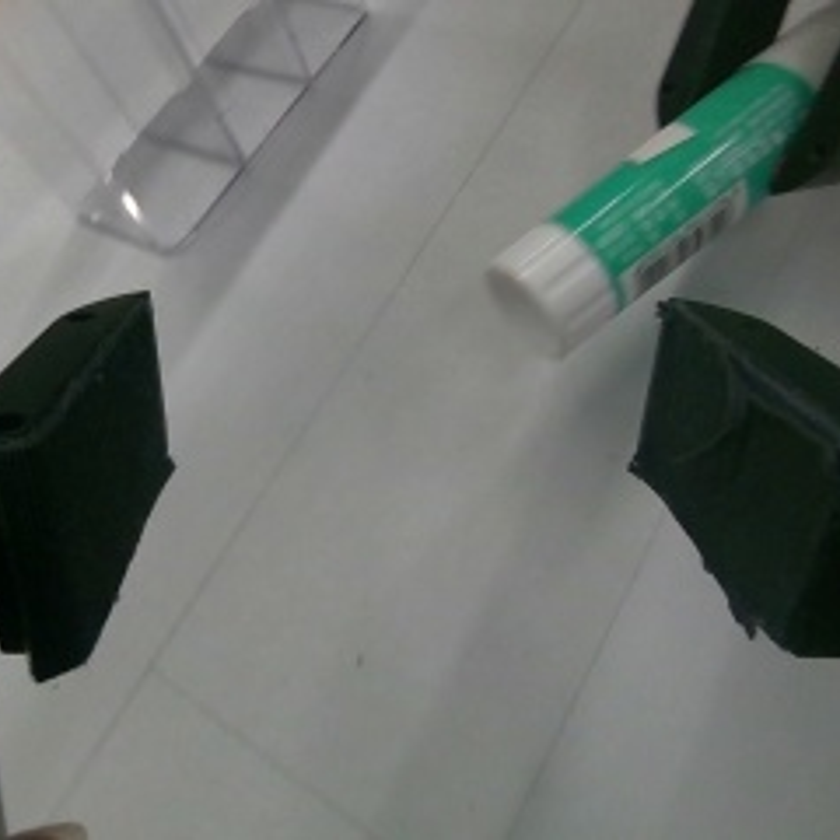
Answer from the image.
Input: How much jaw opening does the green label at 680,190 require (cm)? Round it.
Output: Somewhere near 2 centimeters.
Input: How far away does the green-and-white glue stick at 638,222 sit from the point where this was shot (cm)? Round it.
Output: Its depth is about 15 centimeters.
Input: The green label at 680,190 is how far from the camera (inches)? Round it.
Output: The depth is 6 inches.
